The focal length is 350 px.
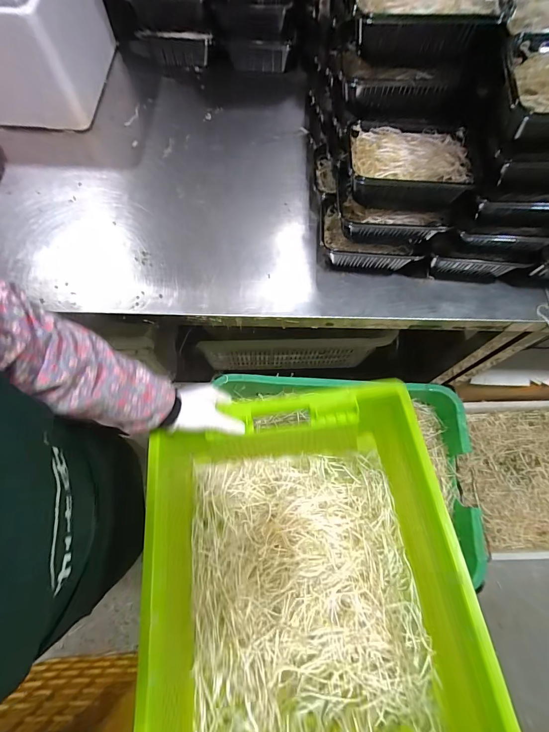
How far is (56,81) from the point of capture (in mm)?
637

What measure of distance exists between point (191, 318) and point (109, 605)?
1.071 meters

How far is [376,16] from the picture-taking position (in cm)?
40.1

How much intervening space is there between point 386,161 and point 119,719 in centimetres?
115.0

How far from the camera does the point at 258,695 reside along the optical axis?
51.3cm

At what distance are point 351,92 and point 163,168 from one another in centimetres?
42.2

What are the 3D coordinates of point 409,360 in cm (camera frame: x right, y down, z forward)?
(40.8, -1.7, 105.5)

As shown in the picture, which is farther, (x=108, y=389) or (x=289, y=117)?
(x=289, y=117)

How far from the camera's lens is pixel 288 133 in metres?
0.790

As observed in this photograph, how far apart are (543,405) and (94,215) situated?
1376mm

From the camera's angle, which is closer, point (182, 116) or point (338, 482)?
point (338, 482)

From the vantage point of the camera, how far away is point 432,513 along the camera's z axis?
516 millimetres

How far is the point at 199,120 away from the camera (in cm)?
80.2

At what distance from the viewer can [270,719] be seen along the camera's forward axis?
1.630 feet

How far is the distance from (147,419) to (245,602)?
1.118ft

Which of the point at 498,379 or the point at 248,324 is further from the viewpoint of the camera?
the point at 498,379

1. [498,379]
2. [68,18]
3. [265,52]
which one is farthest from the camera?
[498,379]

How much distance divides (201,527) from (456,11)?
80.0 centimetres

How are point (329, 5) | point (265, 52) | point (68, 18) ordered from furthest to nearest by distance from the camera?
point (265, 52), point (68, 18), point (329, 5)

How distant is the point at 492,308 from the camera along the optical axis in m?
0.632

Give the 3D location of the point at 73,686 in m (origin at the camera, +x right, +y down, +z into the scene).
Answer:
(-0.496, 0.792, 0.862)

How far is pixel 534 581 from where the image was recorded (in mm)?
1198

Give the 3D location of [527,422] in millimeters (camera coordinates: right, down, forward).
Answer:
(802, 179, 1106)
